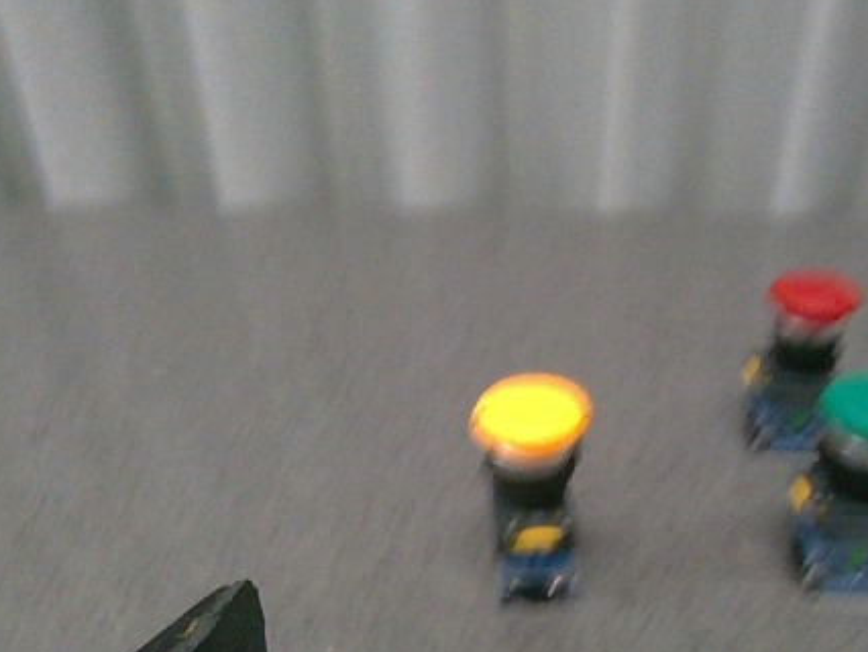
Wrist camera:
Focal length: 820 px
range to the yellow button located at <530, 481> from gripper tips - 16.4 cm
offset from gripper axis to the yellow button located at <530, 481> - 0.2 cm left, then 7.8 cm down
